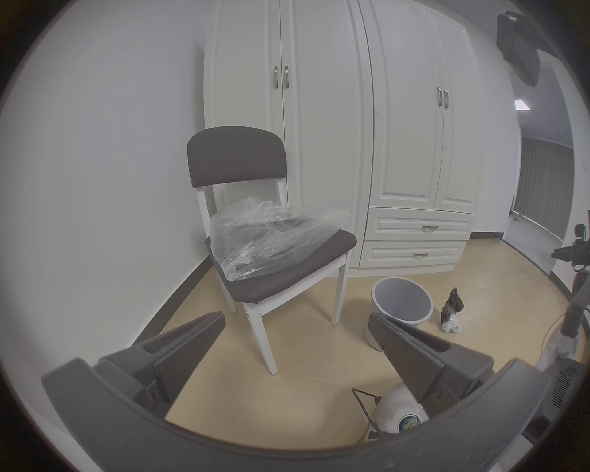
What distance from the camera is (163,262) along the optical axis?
2.171ft

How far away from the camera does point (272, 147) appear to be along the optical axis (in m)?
0.591

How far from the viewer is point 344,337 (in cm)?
58.5

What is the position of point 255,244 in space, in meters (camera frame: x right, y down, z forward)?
(-0.077, 0.015, 0.306)

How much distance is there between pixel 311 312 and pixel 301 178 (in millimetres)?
636

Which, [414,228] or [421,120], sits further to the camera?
[414,228]

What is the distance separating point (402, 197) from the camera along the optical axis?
69.5cm

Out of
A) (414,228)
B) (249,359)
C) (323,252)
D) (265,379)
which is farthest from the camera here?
(414,228)

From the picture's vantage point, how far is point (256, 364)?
0.492 m

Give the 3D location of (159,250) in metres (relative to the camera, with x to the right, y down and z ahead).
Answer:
(-0.675, 0.068, 0.648)

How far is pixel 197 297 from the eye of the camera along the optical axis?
80.8 cm

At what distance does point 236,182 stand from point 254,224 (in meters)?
0.411

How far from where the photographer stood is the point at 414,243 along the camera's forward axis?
791mm

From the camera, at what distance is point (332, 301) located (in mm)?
780

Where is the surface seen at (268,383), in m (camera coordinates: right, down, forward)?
(-0.091, 0.511, 0.430)

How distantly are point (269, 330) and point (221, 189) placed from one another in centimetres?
72.4

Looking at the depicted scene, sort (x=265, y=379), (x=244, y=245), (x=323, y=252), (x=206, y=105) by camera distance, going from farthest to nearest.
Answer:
(x=206, y=105) > (x=265, y=379) > (x=323, y=252) > (x=244, y=245)

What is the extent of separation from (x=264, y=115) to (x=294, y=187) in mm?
364

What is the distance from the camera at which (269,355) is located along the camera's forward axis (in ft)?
1.299

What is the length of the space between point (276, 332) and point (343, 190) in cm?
71.2

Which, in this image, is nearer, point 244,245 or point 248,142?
point 244,245

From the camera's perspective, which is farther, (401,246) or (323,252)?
(401,246)

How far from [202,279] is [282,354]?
0.727 meters
